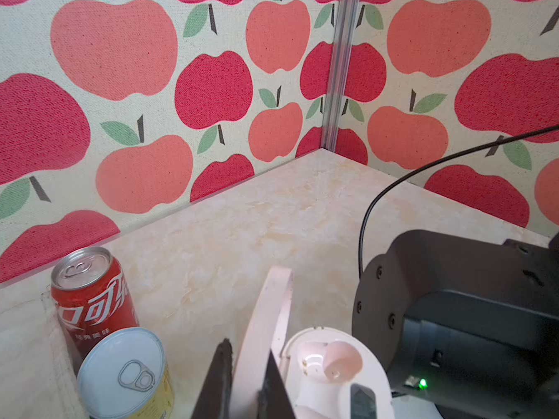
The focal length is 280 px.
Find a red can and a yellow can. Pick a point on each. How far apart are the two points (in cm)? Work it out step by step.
Red can: pixel (91, 297), depth ≈ 25.7 cm
Yellow can: pixel (124, 376), depth ≈ 24.3 cm
Offset across the image ≈ 7.0 cm
Depth offset = 25.7 - 24.3 = 1.4 cm
Straight-line distance = √(offset across the image² + depth offset²) = √(7.0² + 1.4²) = 7.1 cm
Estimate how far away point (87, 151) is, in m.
0.45
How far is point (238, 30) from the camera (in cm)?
54.7
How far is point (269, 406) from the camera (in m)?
0.07
